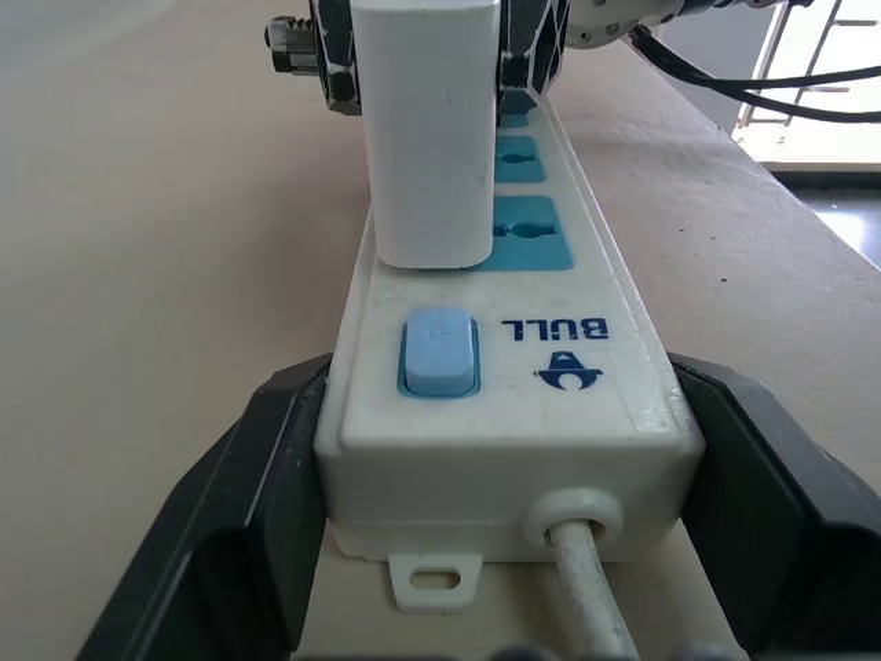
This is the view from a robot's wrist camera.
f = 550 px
Q1. What's the blue switch at pixel (437, 354)'s width? Reply in plain English.
A1. The blue switch at pixel (437, 354) measures 1.2 centimeters across.

Q2. What's the depth of the charger at pixel (423, 130) in this frame? Reply in plain English.
A2. Looking through the camera, the charger at pixel (423, 130) is about 8.7 centimeters away.

Q3. Give me the range from the camera to the blue switch at pixel (437, 354). Reply in plain English.
A3. In this image, the depth of the blue switch at pixel (437, 354) is roughly 8.4 centimeters.

